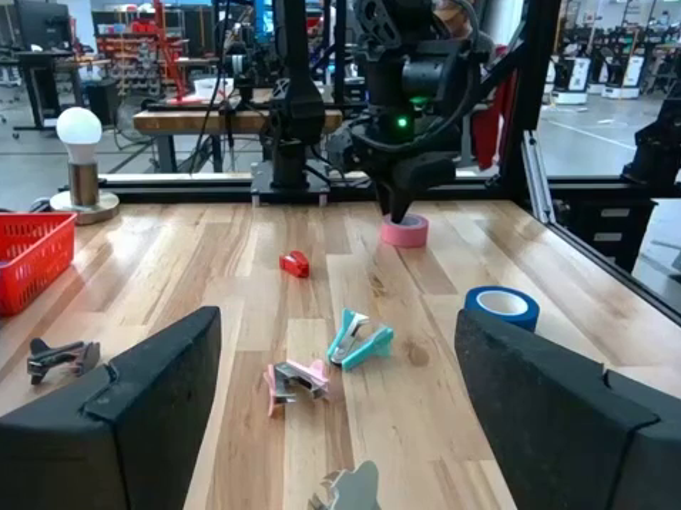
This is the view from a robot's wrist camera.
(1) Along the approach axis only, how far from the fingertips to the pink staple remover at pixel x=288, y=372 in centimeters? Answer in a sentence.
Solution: The pink staple remover at pixel x=288, y=372 is 20.1 centimetres ahead.
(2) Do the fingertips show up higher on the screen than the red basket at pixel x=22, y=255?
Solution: No.
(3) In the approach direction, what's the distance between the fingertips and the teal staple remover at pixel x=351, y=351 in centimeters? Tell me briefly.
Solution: Roughly 23.9 centimetres.
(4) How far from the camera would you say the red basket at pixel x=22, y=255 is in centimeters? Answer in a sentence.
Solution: Its depth is about 44.6 centimetres.
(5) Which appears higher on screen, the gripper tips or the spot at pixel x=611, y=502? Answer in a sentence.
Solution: The gripper tips are higher in the photo.
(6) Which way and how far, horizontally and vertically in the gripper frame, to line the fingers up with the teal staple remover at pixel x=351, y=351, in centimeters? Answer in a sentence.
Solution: The in-plane displacement from the gripper axis to the teal staple remover at pixel x=351, y=351 amounts to 3.2 centimetres to the right and 14.8 centimetres down.
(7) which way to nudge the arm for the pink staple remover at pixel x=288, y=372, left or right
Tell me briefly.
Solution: Should be left.
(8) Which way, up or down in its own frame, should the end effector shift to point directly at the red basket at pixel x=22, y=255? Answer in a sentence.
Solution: In the gripper frame, pointing straight at the red basket at pixel x=22, y=255 requires the gripper to move down.
